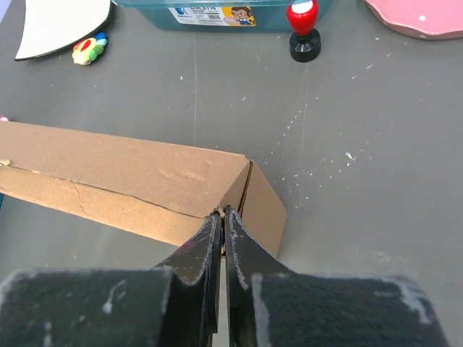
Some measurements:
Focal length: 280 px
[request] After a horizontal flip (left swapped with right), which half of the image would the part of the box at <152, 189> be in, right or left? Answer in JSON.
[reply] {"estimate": "right"}
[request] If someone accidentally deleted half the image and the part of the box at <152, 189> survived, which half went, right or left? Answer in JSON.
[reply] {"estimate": "right"}
